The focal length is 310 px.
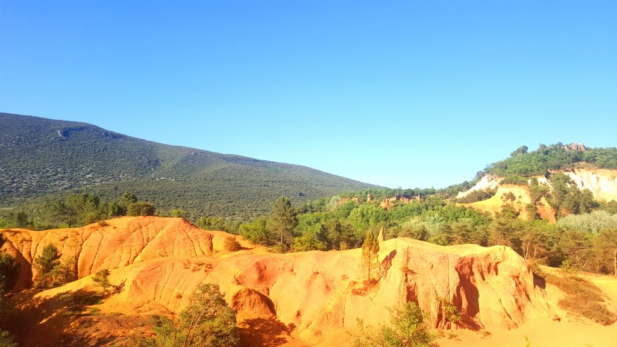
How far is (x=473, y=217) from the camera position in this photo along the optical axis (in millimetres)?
72688

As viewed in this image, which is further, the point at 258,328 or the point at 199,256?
the point at 199,256

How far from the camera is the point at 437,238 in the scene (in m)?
46.2

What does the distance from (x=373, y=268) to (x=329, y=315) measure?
5508 millimetres

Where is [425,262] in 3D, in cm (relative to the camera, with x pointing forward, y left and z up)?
(2694, -1011, -772)

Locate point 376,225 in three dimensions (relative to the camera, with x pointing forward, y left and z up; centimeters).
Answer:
(6825, -1481, -1126)

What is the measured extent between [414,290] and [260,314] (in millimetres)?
12989

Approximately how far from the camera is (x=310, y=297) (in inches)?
1085

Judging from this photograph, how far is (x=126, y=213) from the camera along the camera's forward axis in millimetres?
47031

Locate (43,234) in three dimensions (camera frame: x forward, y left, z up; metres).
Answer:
(35.06, 29.79, -6.80)

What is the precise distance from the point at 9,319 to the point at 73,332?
4751 mm

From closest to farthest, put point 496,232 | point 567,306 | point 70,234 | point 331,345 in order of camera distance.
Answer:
1. point 331,345
2. point 567,306
3. point 70,234
4. point 496,232

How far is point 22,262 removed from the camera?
104 ft

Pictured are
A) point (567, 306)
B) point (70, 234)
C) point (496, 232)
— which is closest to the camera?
point (567, 306)

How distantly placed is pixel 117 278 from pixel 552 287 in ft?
133

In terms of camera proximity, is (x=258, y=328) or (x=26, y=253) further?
(x=26, y=253)

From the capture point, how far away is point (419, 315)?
19250 mm

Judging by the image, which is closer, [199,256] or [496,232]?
[199,256]

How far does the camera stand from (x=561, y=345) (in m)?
23.4

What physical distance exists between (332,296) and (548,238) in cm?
3813

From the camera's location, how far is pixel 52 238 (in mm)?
34469

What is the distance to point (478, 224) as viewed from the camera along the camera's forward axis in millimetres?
66812

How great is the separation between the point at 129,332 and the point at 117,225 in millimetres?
20724
